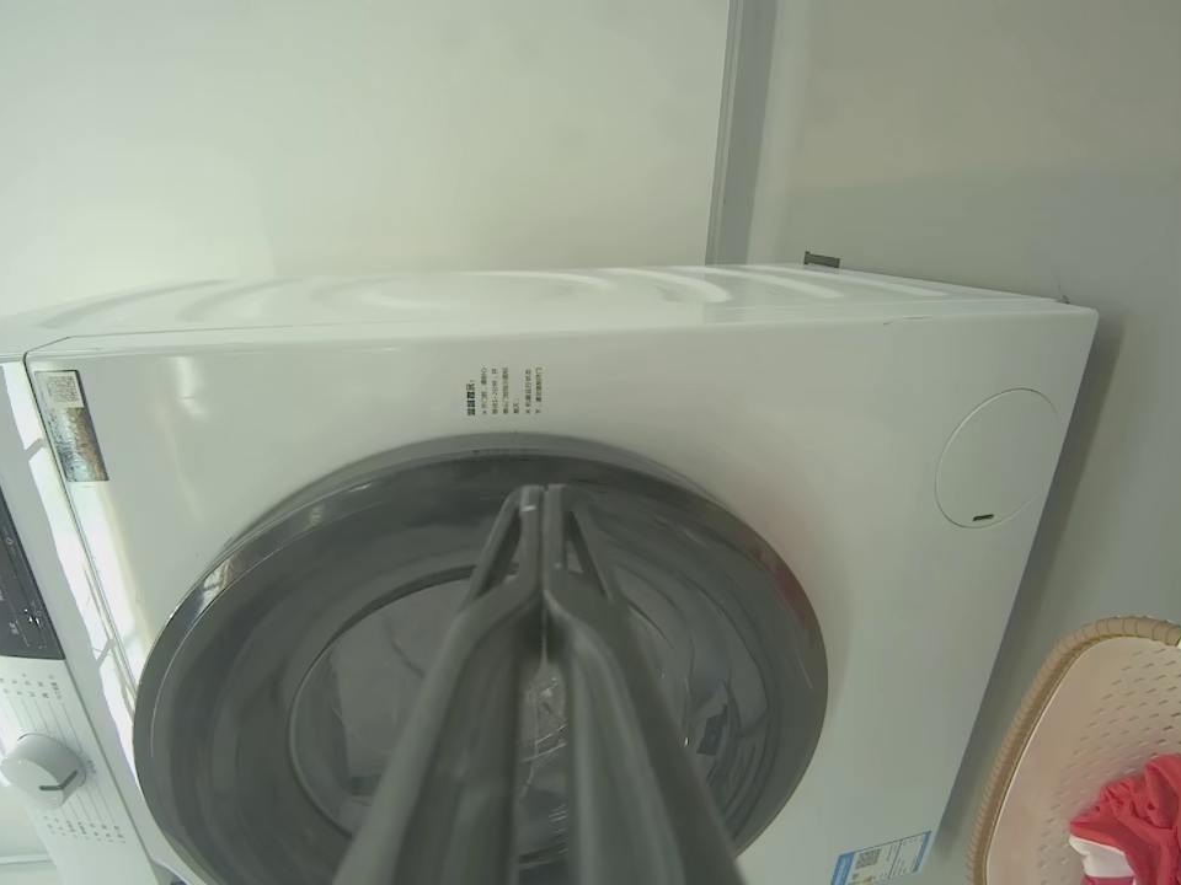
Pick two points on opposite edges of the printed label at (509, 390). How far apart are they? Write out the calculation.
Real size ≈ 4.9 cm
Edge pixels: (465, 390), (544, 390)
Size in pixels = 544 - 465 = 79 px
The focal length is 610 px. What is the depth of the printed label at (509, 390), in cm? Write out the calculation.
Distance from the camera = focal length × real size / size in pixels = 610 × 4.9 / 79 = 37.8 cm
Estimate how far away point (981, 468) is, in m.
0.466
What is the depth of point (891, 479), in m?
0.455
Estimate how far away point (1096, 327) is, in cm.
44.4
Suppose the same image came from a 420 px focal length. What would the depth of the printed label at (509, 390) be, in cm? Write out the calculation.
Distance from the camera = focal length × real size / size in pixels = 420 × 4.9 / 79 = 26.1 cm
